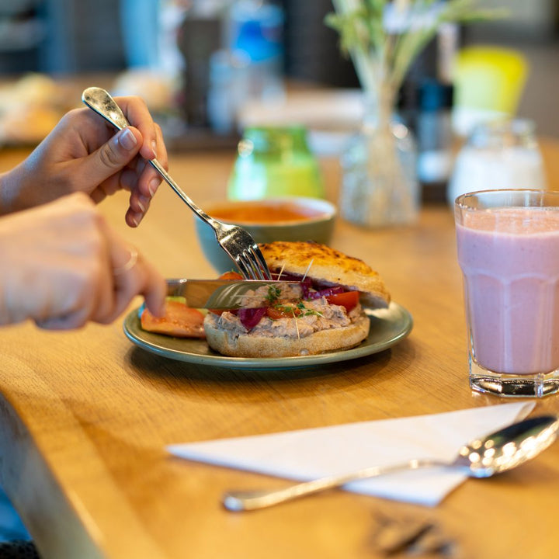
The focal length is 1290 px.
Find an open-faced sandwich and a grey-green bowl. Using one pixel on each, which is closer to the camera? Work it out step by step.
Open-faced sandwich: pixel (301, 305), depth ≈ 89.6 cm
Grey-green bowl: pixel (269, 229), depth ≈ 107.0 cm
Compare the depths: 89.6 < 107.0
Closer: open-faced sandwich
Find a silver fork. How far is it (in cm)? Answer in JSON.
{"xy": [221, 230], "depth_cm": 97.8}
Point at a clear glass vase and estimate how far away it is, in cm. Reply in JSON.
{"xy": [380, 169], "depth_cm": 139.2}
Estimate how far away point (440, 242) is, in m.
1.308
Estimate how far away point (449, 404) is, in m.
0.851
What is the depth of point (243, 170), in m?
1.383
